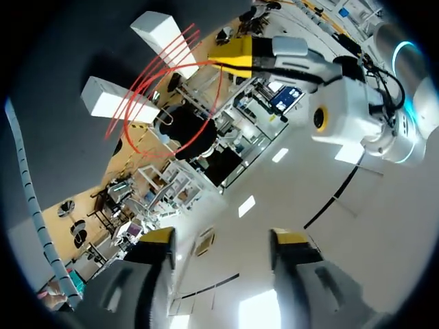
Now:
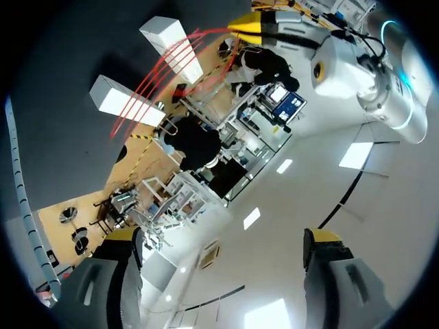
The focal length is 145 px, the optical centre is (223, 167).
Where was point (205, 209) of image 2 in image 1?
[200, 196]
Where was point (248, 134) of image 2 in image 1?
[244, 121]
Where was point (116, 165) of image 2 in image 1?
[112, 158]
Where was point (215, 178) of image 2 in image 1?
[211, 167]
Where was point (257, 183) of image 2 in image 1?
[253, 171]
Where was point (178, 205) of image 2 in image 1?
[174, 193]
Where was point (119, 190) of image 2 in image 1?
[115, 180]
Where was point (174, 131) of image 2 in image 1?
[170, 121]
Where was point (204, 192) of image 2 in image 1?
[200, 179]
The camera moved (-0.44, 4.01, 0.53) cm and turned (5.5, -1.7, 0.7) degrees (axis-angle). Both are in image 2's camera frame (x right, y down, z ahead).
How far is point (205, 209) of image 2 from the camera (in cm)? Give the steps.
Same point in image 1: (200, 196)
Lens distortion: small
With the camera's turn undone = (200, 196) rotated by (-5.5, 1.7, -0.7) degrees = (204, 211)
Shift in y = 211 − 209 = 2 px, too small to triangulate
Estimated depth ≈ 494.3 cm
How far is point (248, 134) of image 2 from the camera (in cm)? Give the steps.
Same point in image 1: (244, 121)
Lens distortion: small
With the camera's turn undone = (244, 121) rotated by (-5.5, 1.7, -0.7) degrees = (247, 135)
Shift in x = 247 − 248 = -1 px, too small to triangulate
Estimated depth ≈ 617.8 cm
